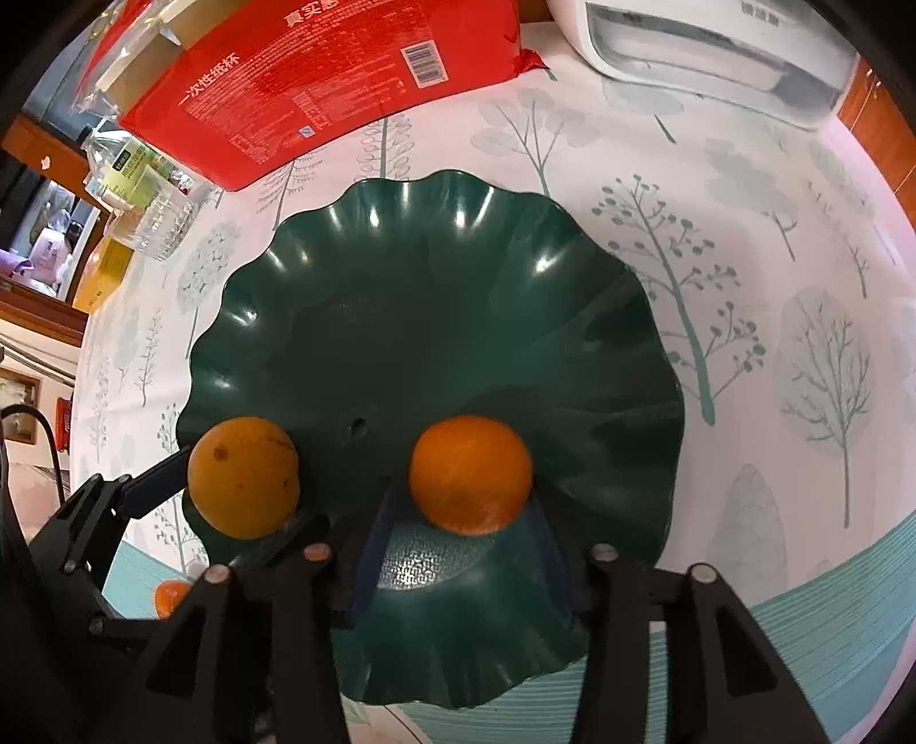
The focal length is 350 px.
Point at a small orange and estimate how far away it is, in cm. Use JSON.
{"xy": [469, 463], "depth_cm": 10.0}
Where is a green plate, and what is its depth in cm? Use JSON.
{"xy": [395, 308], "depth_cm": 15.2}
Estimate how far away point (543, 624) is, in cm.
10.3
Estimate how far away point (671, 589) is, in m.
0.065
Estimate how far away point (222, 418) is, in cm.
16.3
